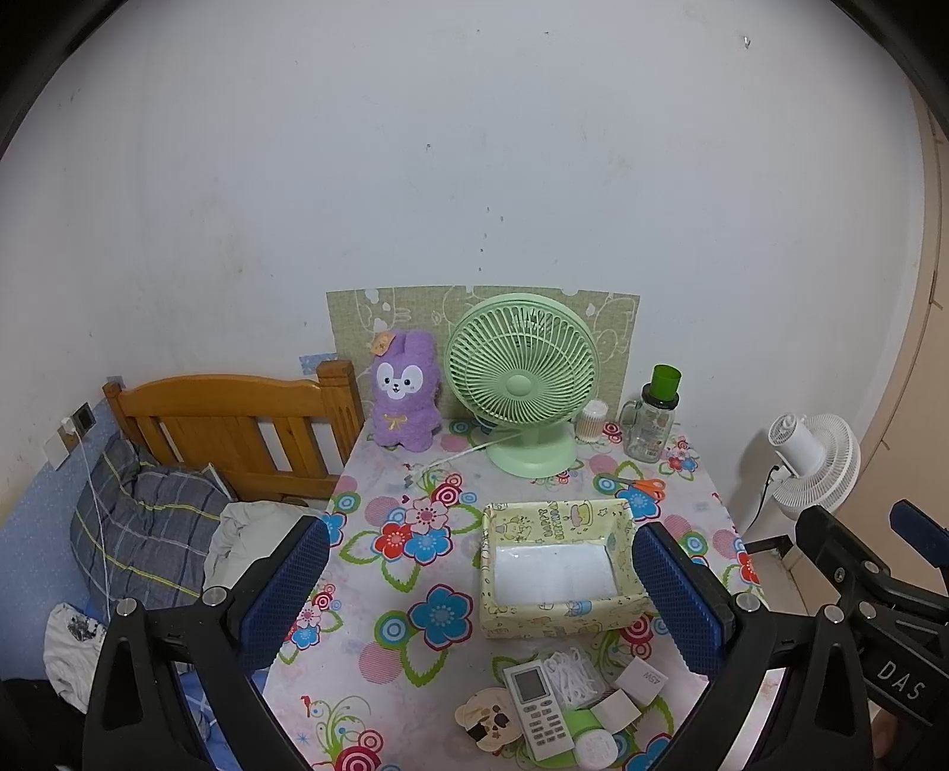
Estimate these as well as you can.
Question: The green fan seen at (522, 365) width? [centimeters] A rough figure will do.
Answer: Around 21cm across.

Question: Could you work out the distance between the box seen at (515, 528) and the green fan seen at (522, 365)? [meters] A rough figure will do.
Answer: I'd say 0.22m.

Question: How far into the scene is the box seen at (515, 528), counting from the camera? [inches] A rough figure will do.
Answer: Roughly 19in from the viewpoint.

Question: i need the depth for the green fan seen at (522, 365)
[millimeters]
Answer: It's roughly 463mm from the lens.

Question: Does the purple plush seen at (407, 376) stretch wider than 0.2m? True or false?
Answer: false

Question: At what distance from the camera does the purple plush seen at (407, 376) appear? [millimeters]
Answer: The camera is 646mm from the purple plush seen at (407, 376).

